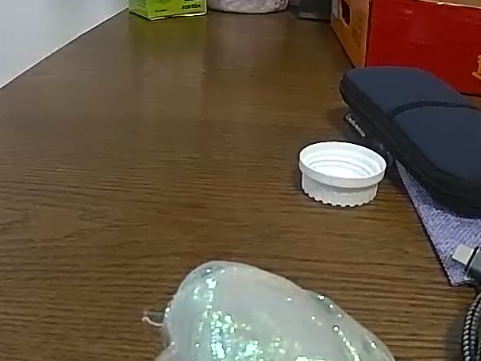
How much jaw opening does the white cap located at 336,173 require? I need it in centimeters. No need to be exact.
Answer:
roughly 4 centimeters
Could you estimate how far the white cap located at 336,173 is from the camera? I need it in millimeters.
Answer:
roughly 271 millimeters
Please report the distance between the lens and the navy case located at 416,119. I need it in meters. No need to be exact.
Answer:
roughly 0.29 meters
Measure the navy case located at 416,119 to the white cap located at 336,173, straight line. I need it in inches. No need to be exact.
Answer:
roughly 2 inches
